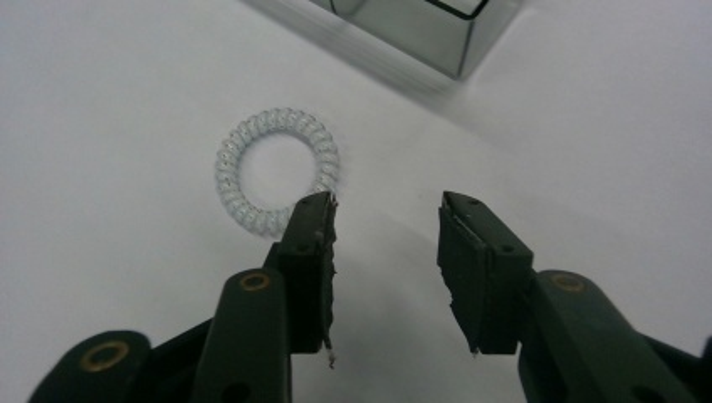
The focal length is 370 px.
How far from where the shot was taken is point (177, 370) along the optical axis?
62 mm

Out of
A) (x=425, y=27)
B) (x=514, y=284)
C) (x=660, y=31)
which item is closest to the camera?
(x=514, y=284)

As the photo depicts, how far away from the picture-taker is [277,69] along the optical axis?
168 millimetres

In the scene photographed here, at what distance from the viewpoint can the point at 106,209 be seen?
163 millimetres

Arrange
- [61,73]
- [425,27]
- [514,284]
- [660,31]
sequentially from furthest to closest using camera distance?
1. [61,73]
2. [660,31]
3. [425,27]
4. [514,284]

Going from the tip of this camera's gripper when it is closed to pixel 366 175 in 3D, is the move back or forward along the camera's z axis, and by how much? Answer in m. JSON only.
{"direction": "forward", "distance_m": 0.037}

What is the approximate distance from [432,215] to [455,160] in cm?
2.4

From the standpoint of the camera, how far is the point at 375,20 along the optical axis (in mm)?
145

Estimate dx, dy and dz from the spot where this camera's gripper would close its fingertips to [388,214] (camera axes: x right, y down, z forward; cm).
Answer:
(0.4, -0.1, 3.2)

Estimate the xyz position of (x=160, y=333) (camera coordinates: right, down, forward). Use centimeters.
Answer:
(-7.8, 5.3, 14.6)

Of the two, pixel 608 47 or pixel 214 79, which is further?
pixel 214 79

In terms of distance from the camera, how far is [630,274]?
12.7cm

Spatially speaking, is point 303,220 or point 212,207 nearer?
point 303,220

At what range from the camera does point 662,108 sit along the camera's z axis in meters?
0.139

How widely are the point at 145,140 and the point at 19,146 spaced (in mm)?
68

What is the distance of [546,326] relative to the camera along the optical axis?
0.062 m

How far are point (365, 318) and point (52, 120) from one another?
0.589 ft

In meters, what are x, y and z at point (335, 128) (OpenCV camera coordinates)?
(-0.009, -0.031, 0.156)

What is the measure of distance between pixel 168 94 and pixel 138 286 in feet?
0.292

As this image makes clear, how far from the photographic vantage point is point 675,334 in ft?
0.398

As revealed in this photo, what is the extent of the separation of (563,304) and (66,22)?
0.844 feet

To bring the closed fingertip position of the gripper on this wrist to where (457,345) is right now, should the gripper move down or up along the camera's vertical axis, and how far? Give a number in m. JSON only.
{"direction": "down", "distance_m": 0.045}

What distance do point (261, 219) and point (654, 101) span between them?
161 mm

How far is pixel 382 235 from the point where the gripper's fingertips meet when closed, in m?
0.031

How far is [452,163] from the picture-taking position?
145mm

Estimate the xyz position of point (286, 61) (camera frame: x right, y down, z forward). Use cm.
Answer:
(-3.2, -6.5, 16.8)

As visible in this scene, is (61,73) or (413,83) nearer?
(413,83)
